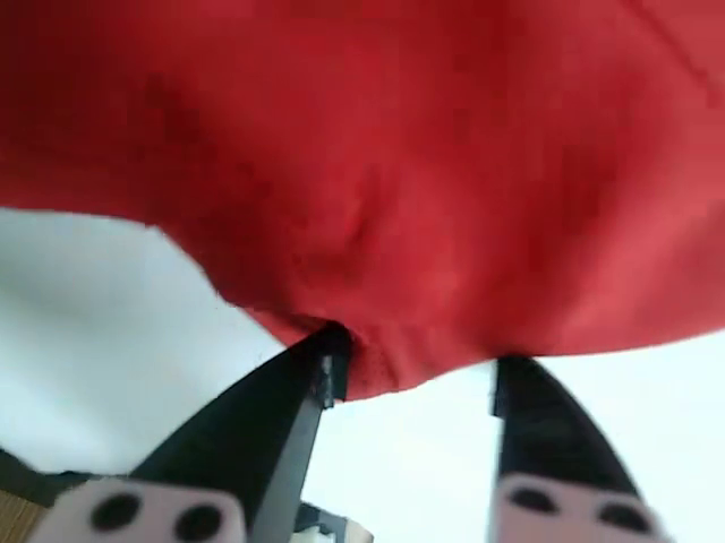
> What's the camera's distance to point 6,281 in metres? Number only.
0.121
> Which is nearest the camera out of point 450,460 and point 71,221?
point 71,221
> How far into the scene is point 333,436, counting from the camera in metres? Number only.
0.144
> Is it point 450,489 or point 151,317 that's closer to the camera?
point 151,317
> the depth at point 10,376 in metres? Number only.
0.151
